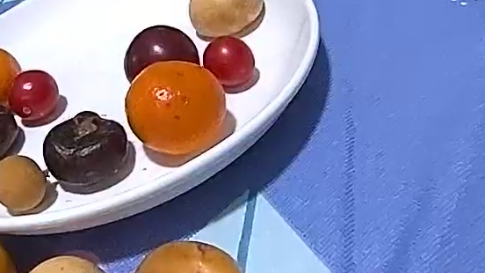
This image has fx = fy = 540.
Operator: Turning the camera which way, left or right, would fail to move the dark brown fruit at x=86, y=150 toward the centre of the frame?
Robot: Right
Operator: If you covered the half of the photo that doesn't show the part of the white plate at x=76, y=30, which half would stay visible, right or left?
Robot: Left
